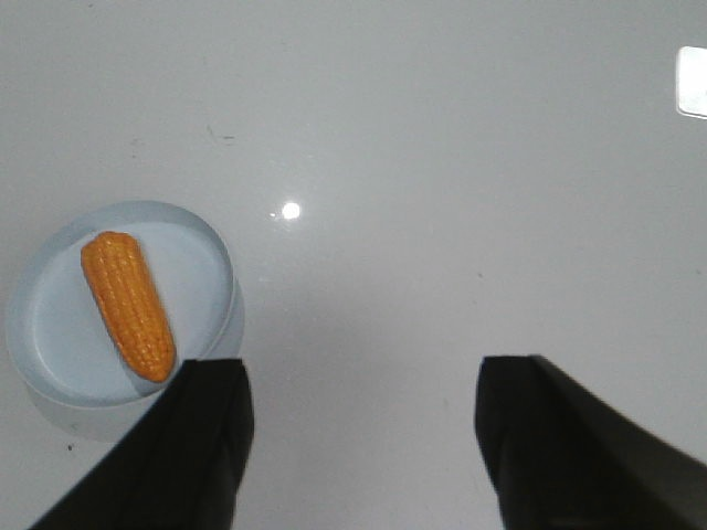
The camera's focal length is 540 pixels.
Question: What is the distance between the camera and point 106,136?
Answer: approx. 54.1 cm

Question: What is the distance between the camera and point 238,261?
Answer: approx. 47.9 cm

Question: What is the distance between the camera and point 629,377?
Answer: approx. 43.1 cm

Question: What is the distance between the camera and point 209,203?
Answer: approx. 50.6 cm

Question: What is the distance between the camera and point 633,303?
Answer: approx. 45.8 cm

Question: What is the distance between the camera and point 513,86?
Answer: approx. 56.4 cm

Question: Measure how far point 629,377 and point 209,203 are from each other.
Answer: approx. 38.5 cm

Question: Camera-to-point 310,129 range?
Answer: approx. 54.2 cm

